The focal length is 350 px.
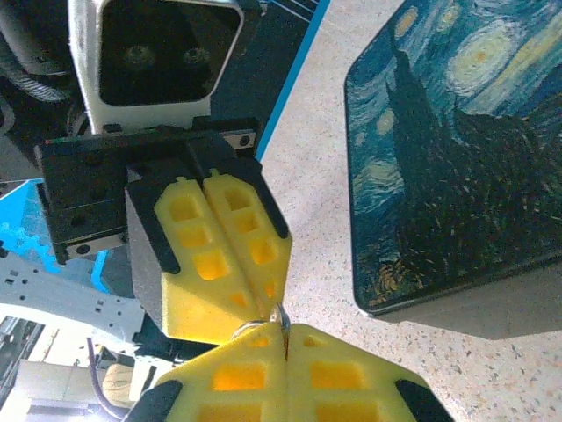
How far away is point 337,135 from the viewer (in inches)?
16.56

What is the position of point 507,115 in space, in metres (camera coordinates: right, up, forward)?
(0.079, 0.035, 0.119)

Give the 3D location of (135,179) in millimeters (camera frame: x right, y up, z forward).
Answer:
(-55, 13, 129)

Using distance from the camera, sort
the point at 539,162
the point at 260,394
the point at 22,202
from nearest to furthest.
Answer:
the point at 260,394 → the point at 539,162 → the point at 22,202

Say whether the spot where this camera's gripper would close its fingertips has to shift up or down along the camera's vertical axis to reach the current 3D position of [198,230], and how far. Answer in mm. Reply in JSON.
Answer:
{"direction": "up", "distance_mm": 29}

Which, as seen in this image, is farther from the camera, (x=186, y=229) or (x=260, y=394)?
(x=186, y=229)

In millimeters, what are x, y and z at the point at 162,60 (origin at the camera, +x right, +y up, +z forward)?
(-38, 49, 109)

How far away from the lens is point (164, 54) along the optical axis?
10.7 centimetres

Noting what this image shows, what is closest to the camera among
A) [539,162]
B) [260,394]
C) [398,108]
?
[260,394]

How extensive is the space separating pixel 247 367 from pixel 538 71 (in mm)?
129

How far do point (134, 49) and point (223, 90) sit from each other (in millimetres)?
657

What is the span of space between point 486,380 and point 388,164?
12.6cm

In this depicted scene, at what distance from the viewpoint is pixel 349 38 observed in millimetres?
477

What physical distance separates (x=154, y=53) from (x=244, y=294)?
82mm

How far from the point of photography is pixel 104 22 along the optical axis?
0.295ft

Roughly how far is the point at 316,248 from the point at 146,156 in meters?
0.27

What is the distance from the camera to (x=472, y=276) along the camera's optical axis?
4.42 inches

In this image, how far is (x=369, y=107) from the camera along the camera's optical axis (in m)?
0.20

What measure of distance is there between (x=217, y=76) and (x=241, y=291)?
0.08 metres

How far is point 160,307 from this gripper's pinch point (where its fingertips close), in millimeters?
52

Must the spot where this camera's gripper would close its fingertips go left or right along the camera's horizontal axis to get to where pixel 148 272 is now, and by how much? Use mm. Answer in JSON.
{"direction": "left", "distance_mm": 49}

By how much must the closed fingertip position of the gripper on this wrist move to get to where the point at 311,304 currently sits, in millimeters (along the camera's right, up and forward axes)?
(29, -60, 267)

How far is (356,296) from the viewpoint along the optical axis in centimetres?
16.2

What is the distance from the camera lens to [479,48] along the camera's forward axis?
0.14 metres

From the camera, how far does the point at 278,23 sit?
0.69 m

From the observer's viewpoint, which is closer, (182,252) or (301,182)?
(182,252)

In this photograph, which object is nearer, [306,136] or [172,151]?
[172,151]
